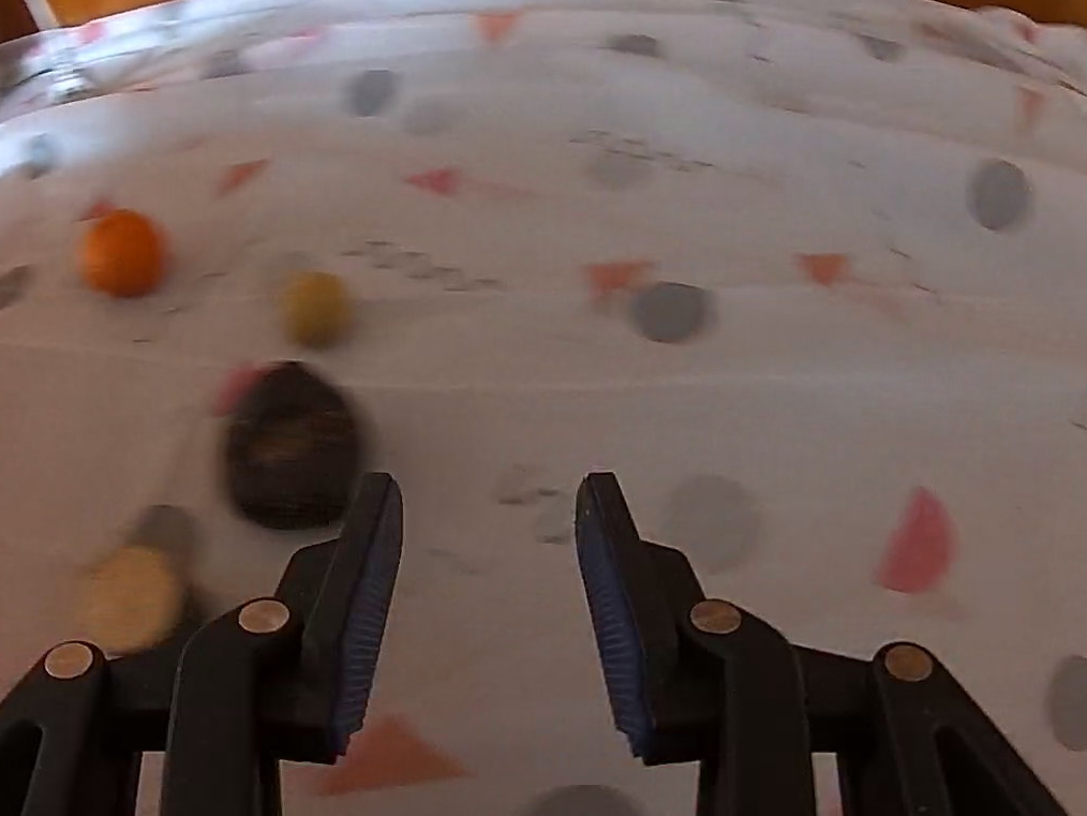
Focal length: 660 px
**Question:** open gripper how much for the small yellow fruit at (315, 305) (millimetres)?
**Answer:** About 25 millimetres, judging by the image.

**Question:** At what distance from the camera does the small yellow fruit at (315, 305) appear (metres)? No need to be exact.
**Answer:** It's 0.22 metres away.

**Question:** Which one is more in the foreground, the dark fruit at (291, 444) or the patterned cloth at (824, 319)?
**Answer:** Going with the dark fruit.

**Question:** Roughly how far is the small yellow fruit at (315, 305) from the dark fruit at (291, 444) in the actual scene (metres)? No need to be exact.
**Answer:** About 0.06 metres.

